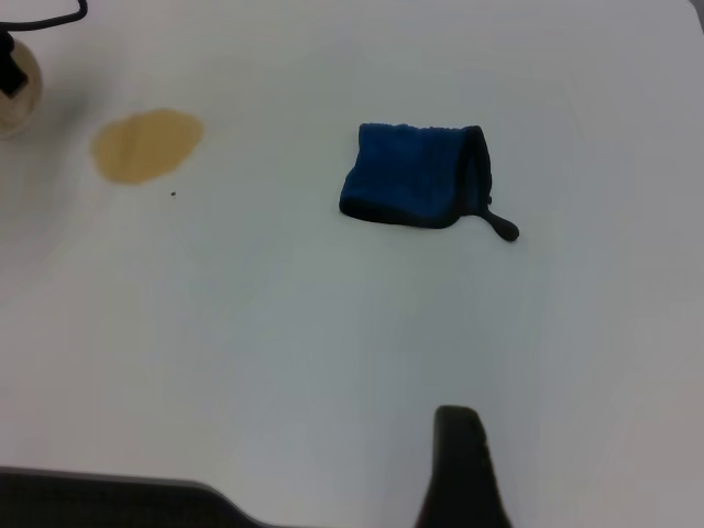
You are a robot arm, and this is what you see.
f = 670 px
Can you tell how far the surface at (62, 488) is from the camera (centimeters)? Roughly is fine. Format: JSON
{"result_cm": 45}
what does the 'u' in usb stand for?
universal
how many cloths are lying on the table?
there's just one cloth.
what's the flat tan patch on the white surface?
looks like a spill or puddle
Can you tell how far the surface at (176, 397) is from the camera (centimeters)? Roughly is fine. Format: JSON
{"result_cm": 49}
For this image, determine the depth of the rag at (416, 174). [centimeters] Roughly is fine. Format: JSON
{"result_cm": 60}
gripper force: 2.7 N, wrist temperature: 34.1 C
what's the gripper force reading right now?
2.7 N
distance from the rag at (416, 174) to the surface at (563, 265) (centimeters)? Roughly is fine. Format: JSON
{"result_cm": 15}
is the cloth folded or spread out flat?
it's folded over.
